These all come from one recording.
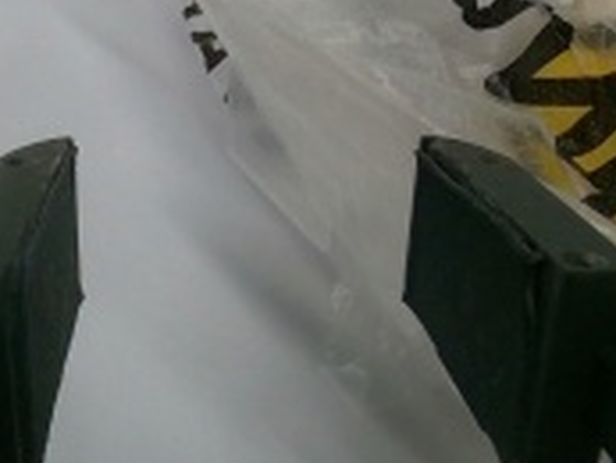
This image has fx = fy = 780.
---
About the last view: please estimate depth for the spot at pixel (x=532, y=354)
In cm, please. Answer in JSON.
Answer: {"result_cm": 7.8}
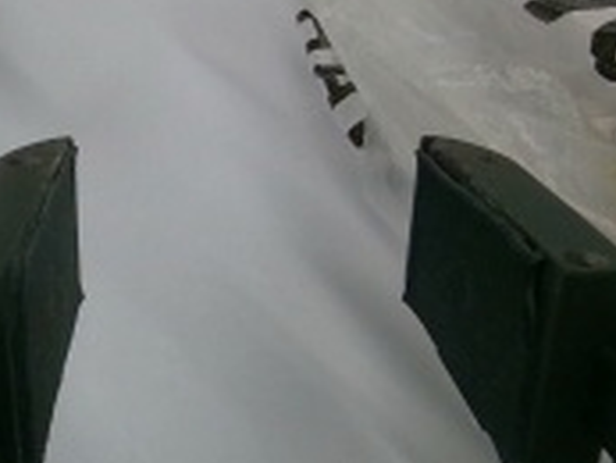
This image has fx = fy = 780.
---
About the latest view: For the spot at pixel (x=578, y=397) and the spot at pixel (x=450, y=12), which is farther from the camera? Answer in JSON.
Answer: {"result": "spot at pixel (x=450, y=12)"}
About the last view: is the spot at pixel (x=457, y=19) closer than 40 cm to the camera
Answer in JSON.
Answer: {"result": true}
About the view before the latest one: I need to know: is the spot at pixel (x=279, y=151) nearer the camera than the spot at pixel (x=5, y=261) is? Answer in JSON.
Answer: {"result": false}
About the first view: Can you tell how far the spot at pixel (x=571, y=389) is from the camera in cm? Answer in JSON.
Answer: {"result_cm": 7.9}
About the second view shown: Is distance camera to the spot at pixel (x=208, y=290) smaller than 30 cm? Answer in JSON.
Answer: {"result": true}
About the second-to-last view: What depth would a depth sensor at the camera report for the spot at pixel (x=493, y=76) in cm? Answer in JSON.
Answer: {"result_cm": 15.4}
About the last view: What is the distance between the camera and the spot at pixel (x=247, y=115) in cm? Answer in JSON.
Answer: {"result_cm": 18.5}
